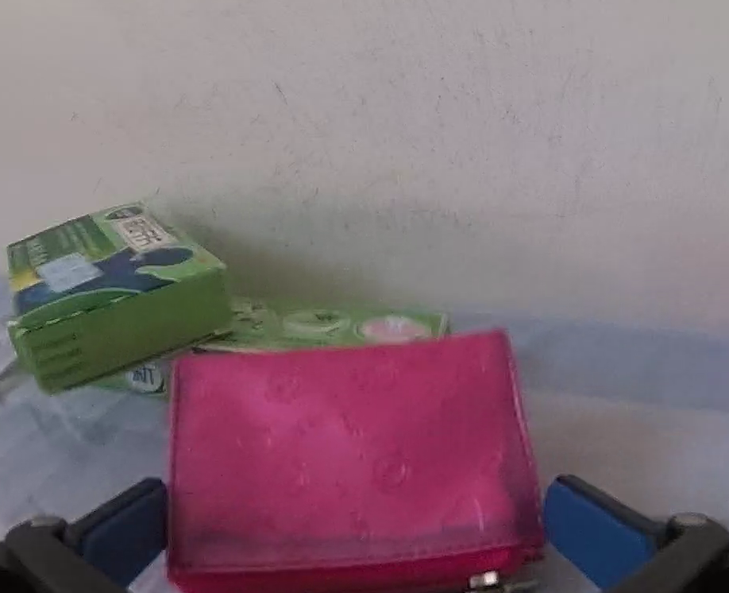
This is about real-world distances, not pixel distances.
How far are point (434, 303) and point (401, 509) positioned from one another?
0.170m

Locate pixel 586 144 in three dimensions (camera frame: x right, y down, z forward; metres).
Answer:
(0.094, -0.066, 0.236)

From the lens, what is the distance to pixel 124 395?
0.735 feet

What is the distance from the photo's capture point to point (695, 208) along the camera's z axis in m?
0.234

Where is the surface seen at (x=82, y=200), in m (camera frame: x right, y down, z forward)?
(-0.163, -0.059, 0.316)

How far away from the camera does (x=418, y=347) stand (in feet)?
0.476

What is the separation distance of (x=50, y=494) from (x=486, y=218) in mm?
212

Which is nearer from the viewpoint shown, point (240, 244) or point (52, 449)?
point (52, 449)

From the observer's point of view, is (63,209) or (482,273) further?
(63,209)

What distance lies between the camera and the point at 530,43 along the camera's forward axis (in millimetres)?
223

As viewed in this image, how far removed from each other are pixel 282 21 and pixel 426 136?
8.3cm

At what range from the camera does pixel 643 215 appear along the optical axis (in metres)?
0.243

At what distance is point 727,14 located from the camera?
0.191 meters

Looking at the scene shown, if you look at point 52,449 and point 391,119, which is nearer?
point 52,449

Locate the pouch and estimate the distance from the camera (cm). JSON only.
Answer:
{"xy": [352, 460], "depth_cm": 13.1}

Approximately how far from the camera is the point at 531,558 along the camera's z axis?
126 mm

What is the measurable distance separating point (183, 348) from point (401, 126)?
13.3 centimetres

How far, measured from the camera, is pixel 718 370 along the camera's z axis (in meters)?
0.215
